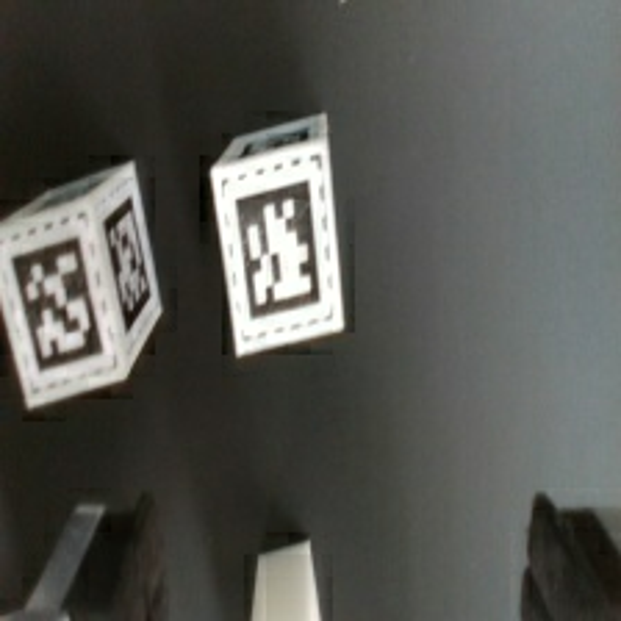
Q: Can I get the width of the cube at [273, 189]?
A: 3.1 cm
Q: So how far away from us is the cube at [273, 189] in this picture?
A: 11.7 cm
